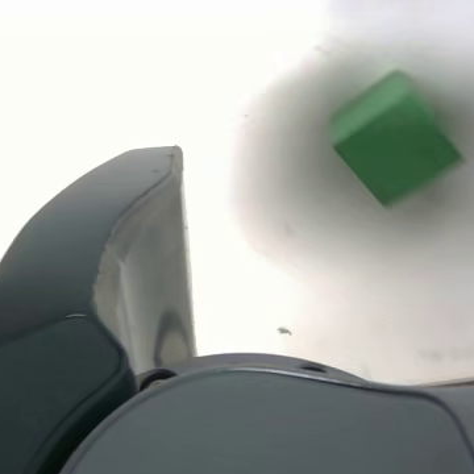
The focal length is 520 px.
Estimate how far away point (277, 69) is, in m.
0.259
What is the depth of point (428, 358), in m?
0.316
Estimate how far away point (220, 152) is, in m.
0.286
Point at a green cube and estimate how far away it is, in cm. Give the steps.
Location: (387, 136)
Opposite edges: (360, 96), (420, 186)
Apparent size = √((420 − 360)² + (186 − 96)²) = 108 px
True size ≈ 5.1 cm
Depth = focal length × true size / apparent size = 520 × 5.1 / 108 = 24.6 cm
